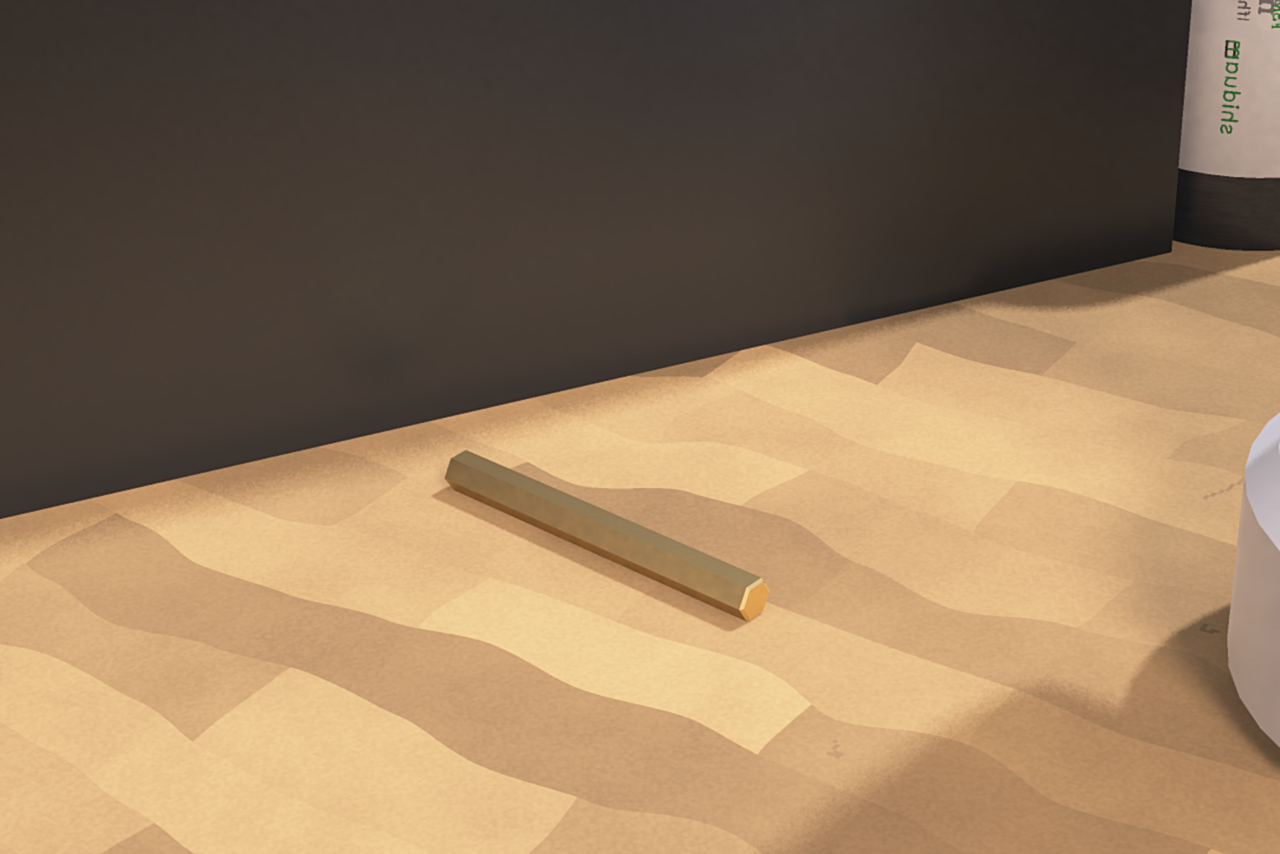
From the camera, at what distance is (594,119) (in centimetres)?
38.2

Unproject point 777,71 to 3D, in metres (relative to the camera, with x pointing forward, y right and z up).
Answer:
(0.392, 0.023, 0.060)

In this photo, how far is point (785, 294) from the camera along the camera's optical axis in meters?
0.412

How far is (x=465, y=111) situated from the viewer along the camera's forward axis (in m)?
0.372

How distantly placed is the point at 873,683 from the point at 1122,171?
146mm

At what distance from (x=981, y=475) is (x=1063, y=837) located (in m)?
0.091

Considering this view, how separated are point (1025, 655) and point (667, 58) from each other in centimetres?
11.8

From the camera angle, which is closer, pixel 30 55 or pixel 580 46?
pixel 30 55

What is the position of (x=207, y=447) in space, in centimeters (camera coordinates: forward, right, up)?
(38.0, -7.0, -0.3)

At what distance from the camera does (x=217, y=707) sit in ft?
1.063

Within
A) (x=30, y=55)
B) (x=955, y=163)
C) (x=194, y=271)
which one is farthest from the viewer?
(x=955, y=163)

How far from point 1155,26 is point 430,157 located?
13.7 centimetres

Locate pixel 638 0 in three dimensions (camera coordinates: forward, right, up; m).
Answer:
(0.376, 0.000, 0.068)

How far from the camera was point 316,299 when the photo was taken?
1.234 ft

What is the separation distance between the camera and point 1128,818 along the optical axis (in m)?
0.296

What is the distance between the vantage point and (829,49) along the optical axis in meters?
0.394

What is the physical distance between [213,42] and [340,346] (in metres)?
0.056

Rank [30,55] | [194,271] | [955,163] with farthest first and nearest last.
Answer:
[955,163]
[194,271]
[30,55]

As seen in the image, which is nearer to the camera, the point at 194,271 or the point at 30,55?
the point at 30,55

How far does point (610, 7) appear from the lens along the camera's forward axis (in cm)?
37.4

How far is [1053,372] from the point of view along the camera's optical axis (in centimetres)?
40.2

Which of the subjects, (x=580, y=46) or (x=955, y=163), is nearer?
(x=580, y=46)

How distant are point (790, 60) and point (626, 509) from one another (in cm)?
8.3
